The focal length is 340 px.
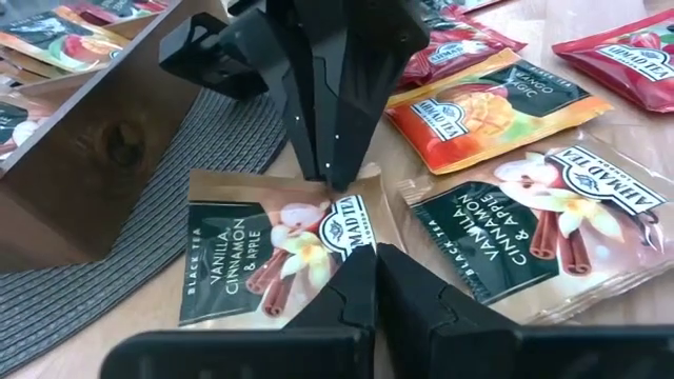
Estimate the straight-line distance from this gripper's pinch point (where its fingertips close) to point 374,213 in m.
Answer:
0.02

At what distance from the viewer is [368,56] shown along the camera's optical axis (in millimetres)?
128

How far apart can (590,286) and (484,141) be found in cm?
6.1

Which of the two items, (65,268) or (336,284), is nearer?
(336,284)

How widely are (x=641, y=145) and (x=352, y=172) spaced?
0.367 feet

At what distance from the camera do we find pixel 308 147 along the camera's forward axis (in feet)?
0.42

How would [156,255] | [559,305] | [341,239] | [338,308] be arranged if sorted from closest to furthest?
[338,308] < [559,305] < [341,239] < [156,255]

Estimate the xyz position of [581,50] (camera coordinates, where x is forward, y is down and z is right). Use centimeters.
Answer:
(16.5, -7.0, 11.8)

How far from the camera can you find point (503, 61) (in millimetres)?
165

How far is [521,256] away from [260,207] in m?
0.09

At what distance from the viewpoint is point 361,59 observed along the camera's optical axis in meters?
0.13

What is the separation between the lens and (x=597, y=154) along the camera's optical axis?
0.12 metres

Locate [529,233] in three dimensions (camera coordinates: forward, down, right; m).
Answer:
(0.104, 0.012, 0.058)

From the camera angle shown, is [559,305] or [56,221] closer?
[559,305]

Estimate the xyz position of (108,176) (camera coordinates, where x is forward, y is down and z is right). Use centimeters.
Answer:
(14.7, -0.7, -10.1)

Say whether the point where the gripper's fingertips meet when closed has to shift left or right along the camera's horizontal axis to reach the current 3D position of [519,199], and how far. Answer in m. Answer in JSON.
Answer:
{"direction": "right", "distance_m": 0.050}

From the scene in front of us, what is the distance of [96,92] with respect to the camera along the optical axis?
0.14 metres

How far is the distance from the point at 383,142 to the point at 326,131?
0.04m

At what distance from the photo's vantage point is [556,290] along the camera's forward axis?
9.4 centimetres

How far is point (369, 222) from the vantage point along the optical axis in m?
0.12

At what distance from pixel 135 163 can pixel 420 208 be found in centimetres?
13.5

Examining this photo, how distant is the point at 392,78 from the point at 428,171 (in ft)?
0.13

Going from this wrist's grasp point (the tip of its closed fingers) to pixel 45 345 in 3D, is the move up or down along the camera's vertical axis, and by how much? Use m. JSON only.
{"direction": "down", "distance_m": 0.035}

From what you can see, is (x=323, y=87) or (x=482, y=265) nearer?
(x=482, y=265)

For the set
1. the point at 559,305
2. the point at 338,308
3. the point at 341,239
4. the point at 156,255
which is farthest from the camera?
the point at 156,255

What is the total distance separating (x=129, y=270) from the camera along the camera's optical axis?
13.6 centimetres

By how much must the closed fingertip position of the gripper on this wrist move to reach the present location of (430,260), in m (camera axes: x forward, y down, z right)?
(0.004, 0.003, 0.020)
